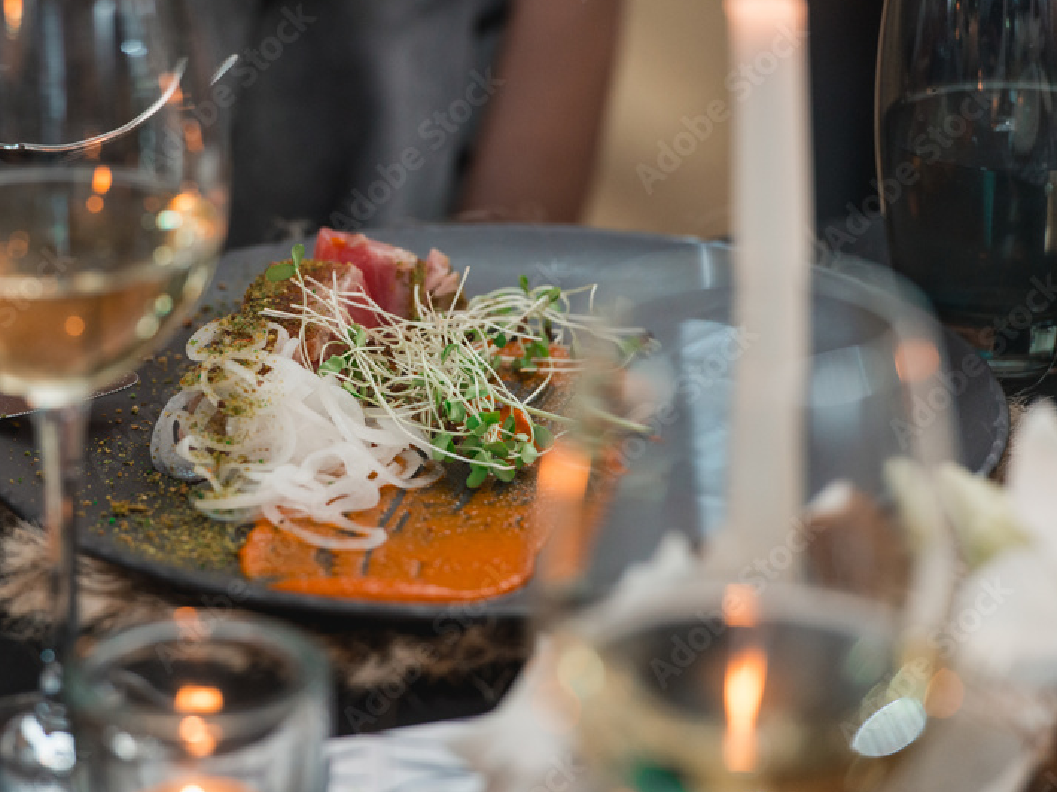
> Planning a pinch grasp on the plated food: how wide is it, in millimetres?
The plated food: about 141 mm.
> Give me the depth of the sliced white onion. Give it in millimetres.
Approximately 621 mm.
